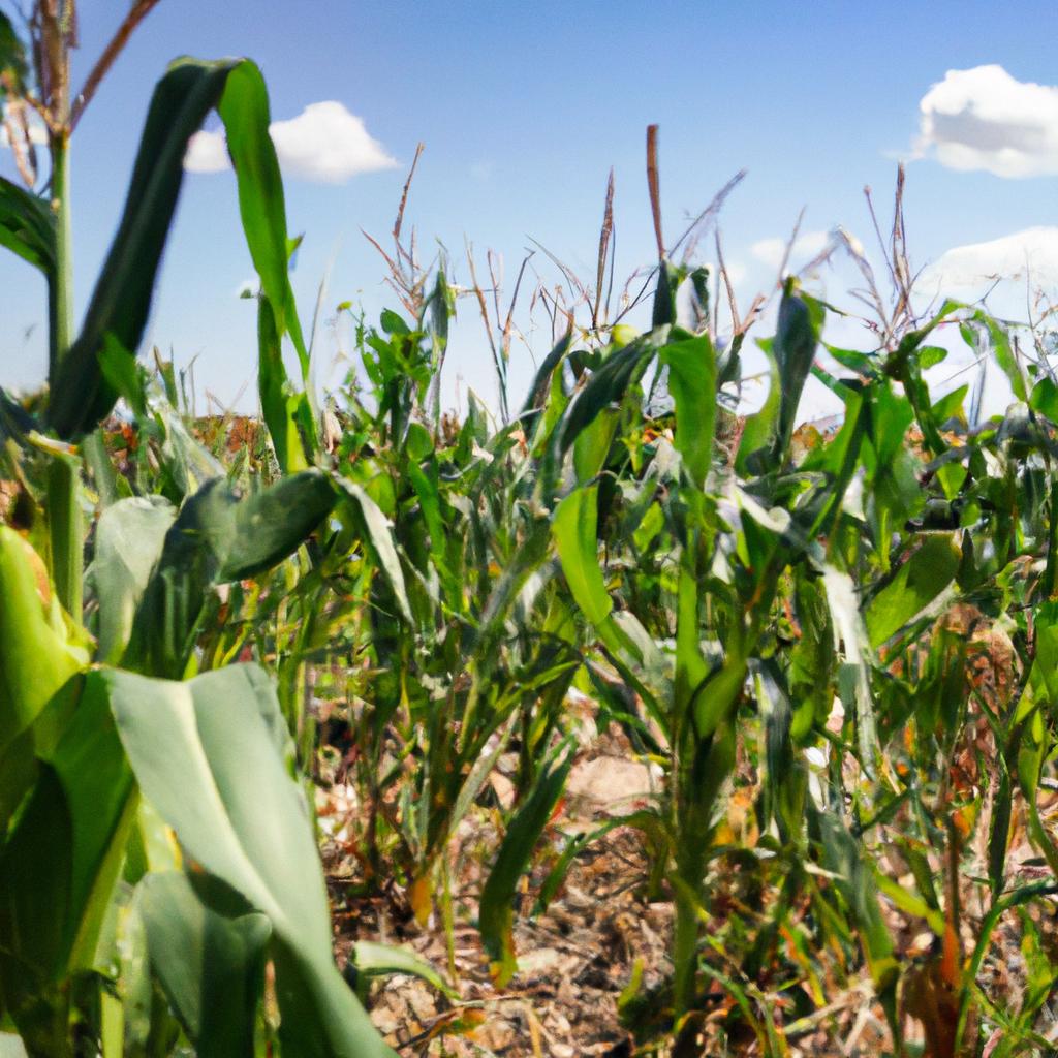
Looking at the point at <197, 821> and the broad leaf at <136, 243>, the camera sits closer to the point at <197, 821>.
Looking at the point at <10, 767> and the thin stalk at <60, 344>, the camera sits closer to the point at <10, 767>.
From the viewpoint of this photo, the point at <250, 114> is 1.5 m away.
Seen from the camera, the point at <19, 208> lies at a depth of 1.5 m.
